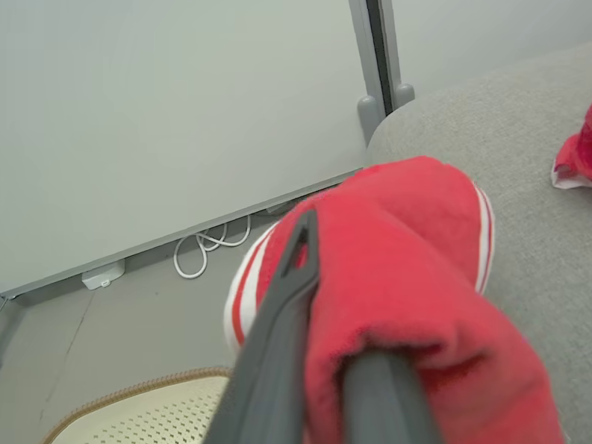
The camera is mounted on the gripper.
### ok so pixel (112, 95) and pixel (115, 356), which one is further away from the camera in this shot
pixel (115, 356)

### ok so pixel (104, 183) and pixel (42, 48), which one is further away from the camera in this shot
pixel (104, 183)

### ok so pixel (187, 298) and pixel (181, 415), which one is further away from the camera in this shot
pixel (187, 298)

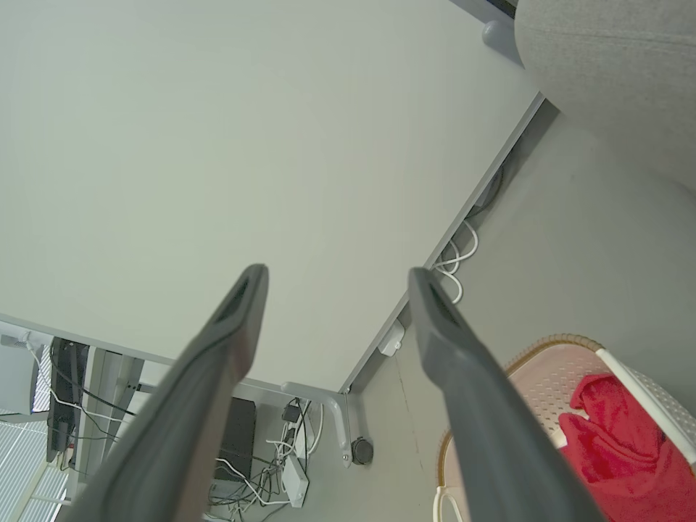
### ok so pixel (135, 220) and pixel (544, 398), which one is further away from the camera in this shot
pixel (135, 220)

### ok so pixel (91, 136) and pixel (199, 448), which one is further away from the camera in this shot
pixel (91, 136)

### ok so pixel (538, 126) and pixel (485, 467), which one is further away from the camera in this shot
pixel (538, 126)

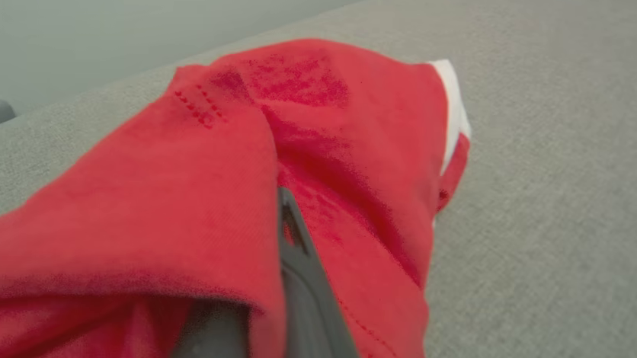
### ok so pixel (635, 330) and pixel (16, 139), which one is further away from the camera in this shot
pixel (16, 139)

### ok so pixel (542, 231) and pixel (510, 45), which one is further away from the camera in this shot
pixel (510, 45)

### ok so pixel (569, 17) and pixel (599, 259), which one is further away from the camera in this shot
pixel (569, 17)

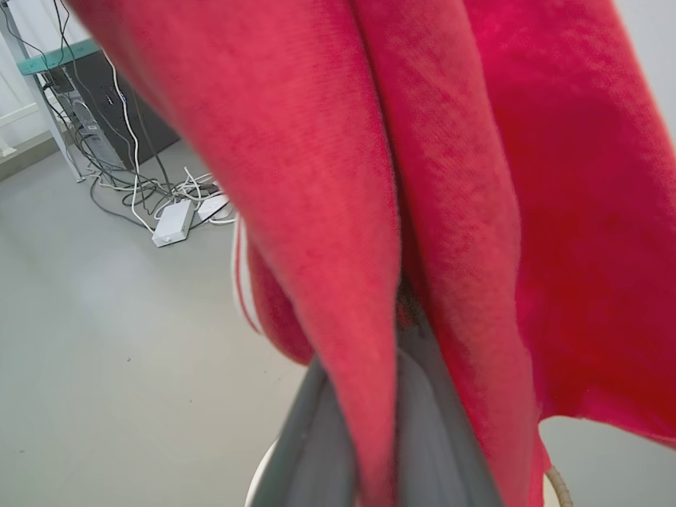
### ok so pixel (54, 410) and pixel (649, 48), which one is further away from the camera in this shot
pixel (54, 410)

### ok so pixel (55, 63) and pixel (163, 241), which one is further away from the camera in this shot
pixel (55, 63)

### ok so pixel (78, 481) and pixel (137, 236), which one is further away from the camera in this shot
pixel (137, 236)

